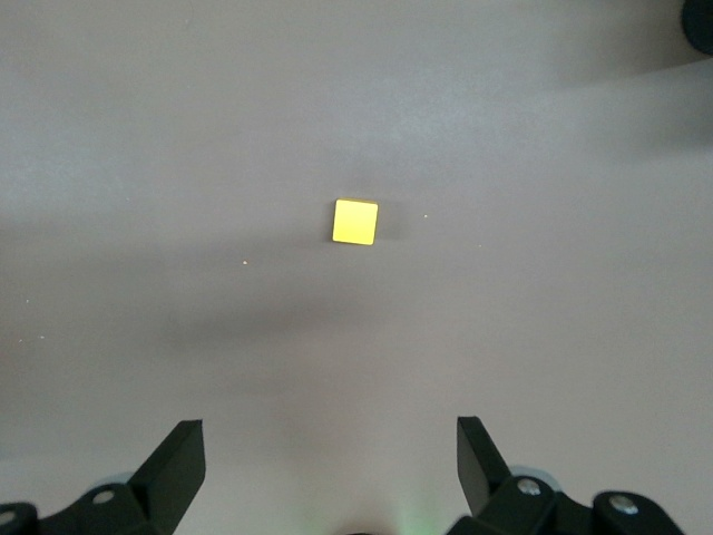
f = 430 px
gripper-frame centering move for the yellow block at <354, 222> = 0.9 centimeters right, 7.4 centimeters up
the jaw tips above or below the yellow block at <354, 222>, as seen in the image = below
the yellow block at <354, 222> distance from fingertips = 36.9 centimeters
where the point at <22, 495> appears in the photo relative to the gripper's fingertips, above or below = below
